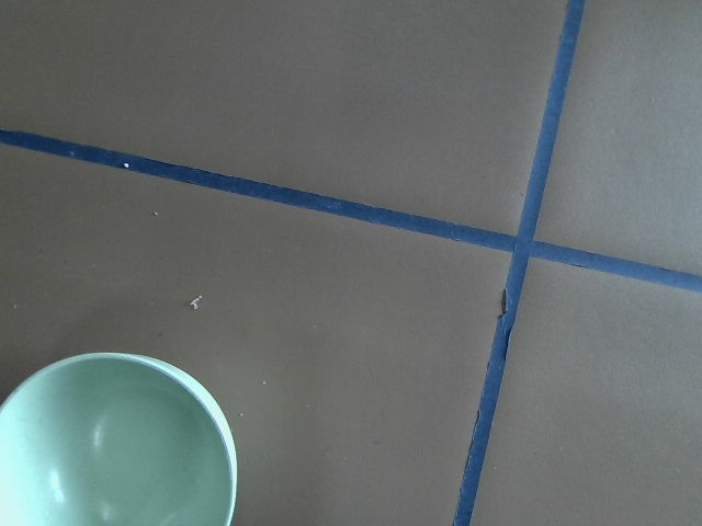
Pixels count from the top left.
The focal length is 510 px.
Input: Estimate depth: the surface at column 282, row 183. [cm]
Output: 31.6
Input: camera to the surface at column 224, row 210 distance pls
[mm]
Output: 316
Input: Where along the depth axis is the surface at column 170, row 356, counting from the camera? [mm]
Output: 319
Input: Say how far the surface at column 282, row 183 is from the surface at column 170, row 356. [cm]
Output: 13.0
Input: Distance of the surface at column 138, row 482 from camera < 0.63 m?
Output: yes
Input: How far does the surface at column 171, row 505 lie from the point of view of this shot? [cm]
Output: 30.8
